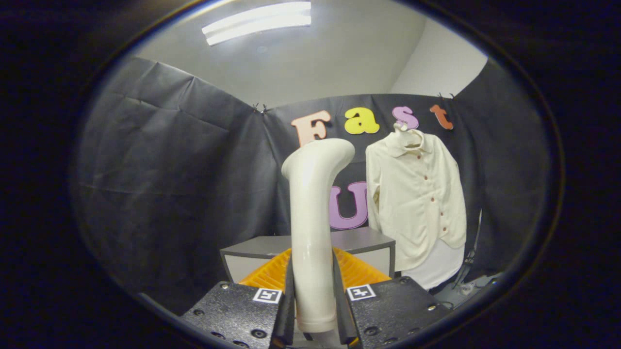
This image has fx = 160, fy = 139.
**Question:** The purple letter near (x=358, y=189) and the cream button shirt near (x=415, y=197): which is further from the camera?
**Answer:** The purple letter.

